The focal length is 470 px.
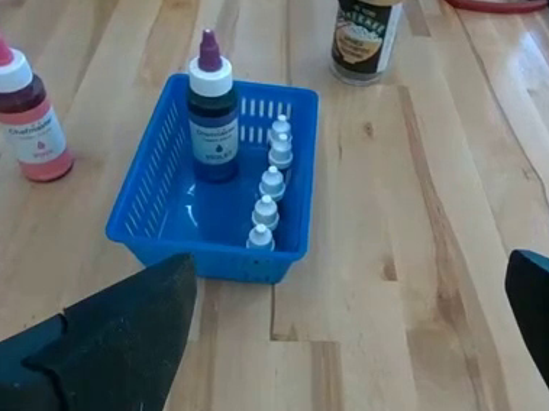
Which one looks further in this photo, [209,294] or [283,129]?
[283,129]

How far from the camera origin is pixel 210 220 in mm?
349

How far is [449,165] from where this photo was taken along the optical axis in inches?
15.66

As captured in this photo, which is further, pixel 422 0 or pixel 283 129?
pixel 422 0

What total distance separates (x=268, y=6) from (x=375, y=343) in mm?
408

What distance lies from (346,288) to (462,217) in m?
0.118

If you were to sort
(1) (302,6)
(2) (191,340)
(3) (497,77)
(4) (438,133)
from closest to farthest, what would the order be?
(2) (191,340)
(4) (438,133)
(3) (497,77)
(1) (302,6)

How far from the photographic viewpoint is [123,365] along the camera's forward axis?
0.254 ft

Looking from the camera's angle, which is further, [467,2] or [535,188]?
[467,2]

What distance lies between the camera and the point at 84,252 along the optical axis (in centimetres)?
33.0

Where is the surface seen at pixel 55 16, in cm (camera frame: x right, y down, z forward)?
(-22.3, -19.4, 50.3)

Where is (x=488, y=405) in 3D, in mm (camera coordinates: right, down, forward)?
(129, 121, 274)

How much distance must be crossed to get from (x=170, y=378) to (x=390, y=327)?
9.18 inches

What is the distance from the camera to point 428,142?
1.361ft

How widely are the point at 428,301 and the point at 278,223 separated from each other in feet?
0.381

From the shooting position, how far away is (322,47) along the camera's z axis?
49.9 centimetres

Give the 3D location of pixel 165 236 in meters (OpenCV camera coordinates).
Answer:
(-0.074, 0.021, 0.337)

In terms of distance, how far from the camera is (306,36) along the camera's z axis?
509 mm

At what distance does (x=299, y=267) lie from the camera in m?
0.330

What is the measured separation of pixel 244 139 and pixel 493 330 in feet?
0.770

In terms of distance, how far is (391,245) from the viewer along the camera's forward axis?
0.344 m

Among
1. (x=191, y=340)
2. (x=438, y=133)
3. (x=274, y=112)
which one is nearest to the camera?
(x=191, y=340)

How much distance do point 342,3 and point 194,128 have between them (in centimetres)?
17.8
